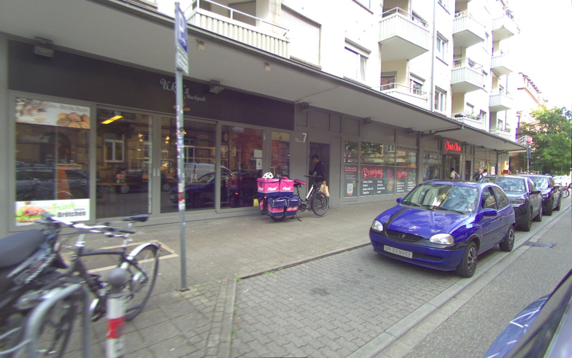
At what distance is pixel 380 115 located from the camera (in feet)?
38.5

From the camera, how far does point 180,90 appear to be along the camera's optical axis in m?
3.40

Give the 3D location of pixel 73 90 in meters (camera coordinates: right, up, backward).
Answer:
(-3.86, 1.51, -5.47)

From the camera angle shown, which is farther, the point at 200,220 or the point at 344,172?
the point at 344,172

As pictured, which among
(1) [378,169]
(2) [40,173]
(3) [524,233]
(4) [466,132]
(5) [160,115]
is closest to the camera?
(2) [40,173]

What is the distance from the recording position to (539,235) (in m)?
7.62

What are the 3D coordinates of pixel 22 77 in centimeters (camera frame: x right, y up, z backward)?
(-437, 159, -498)

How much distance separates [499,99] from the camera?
71.6 feet

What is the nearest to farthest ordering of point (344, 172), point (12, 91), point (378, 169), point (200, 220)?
point (12, 91)
point (200, 220)
point (344, 172)
point (378, 169)

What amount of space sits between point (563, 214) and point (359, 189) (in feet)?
27.3

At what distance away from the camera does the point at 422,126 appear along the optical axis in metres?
14.3

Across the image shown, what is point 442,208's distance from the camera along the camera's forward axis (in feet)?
16.7

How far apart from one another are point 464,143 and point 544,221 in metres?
11.2

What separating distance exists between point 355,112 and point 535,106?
55673 millimetres

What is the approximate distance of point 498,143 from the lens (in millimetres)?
21833

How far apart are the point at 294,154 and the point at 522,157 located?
184 feet

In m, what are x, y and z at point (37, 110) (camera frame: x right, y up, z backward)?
(-4.28, 1.09, -5.18)

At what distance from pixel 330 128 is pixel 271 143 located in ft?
9.11

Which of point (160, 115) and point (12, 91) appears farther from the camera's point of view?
point (160, 115)

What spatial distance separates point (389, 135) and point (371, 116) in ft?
6.17

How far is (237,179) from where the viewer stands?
28.1 ft

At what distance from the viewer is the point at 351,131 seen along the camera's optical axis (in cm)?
1140

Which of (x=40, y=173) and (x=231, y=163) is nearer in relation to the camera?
(x=40, y=173)
